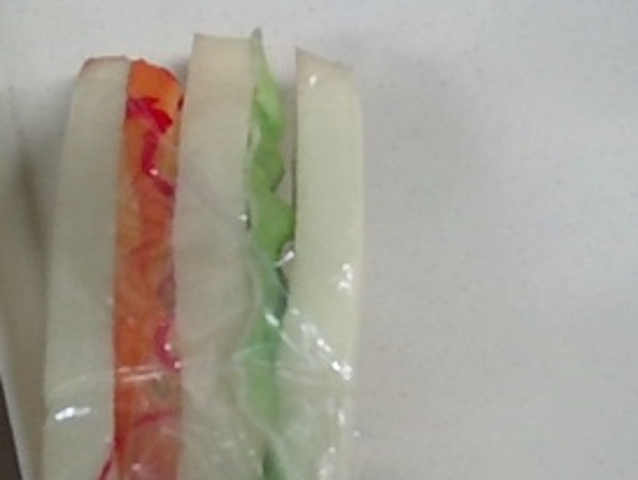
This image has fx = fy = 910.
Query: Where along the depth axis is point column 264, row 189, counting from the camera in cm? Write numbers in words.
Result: Fifteen centimetres
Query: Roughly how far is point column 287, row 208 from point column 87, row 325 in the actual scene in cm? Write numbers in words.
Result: Four centimetres
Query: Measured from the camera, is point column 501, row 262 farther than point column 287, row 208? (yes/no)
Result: Yes
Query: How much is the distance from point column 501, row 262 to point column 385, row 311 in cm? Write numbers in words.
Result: Three centimetres
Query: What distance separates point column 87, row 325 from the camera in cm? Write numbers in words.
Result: Thirteen centimetres
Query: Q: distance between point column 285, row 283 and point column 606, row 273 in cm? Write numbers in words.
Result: Eleven centimetres
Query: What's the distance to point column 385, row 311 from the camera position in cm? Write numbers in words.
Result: Twenty-one centimetres
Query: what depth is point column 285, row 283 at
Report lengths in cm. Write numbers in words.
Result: Fourteen centimetres
